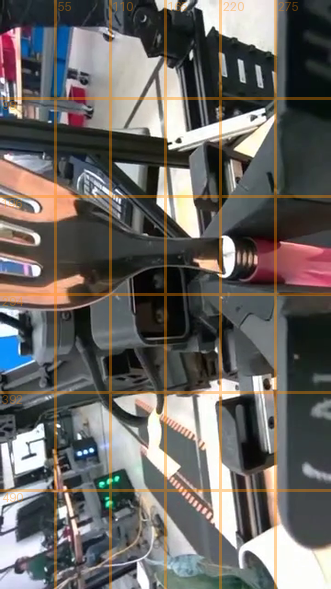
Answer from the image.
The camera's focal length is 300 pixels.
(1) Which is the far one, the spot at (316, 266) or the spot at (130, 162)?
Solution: The spot at (130, 162) lies farther out.
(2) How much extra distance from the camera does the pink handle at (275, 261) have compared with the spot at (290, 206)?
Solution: The pink handle at (275, 261) sits 0.9 in further back.
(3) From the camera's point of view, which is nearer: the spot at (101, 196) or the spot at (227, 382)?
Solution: The spot at (227, 382).
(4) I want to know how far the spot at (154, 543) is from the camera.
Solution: 133.8 in from the camera.
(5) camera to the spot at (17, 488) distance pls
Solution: The depth is 189.9 in.
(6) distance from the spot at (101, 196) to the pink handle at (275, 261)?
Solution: I get 34.9 in.
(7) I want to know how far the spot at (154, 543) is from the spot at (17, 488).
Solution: About 107.8 in apart.
